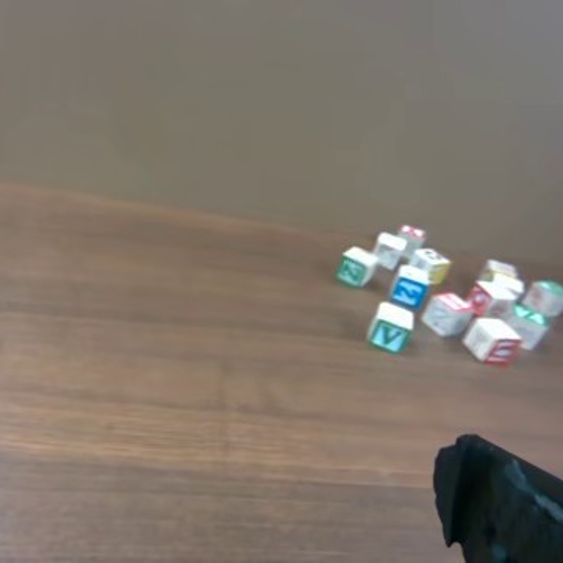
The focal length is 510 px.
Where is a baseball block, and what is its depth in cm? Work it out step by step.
Pixel: (390, 327)
Opposite edges: (383, 348), (399, 307)
Apparent span = √((399 − 383)² + (348 − 307)²) = 44 px
Physical span ≈ 4.0 cm
Depth = focal length × physical span / apparent span = 510 × 4.0 / 44 = 46.4 cm
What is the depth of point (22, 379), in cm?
34.2
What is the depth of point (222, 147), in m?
0.599
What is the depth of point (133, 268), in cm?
49.4
